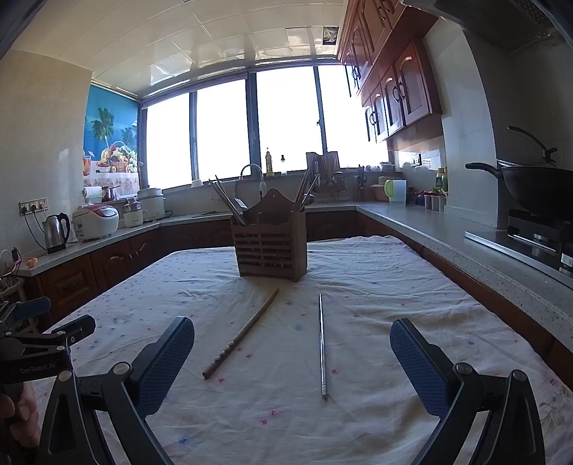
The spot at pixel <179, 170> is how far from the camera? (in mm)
2303 millimeters
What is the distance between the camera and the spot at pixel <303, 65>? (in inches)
77.5 inches
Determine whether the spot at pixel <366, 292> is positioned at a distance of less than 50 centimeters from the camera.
yes
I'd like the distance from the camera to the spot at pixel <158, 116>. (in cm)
220.5 centimeters
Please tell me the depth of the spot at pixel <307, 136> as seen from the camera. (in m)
2.135 meters
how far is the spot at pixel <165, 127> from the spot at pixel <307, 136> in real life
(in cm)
158.4 centimeters
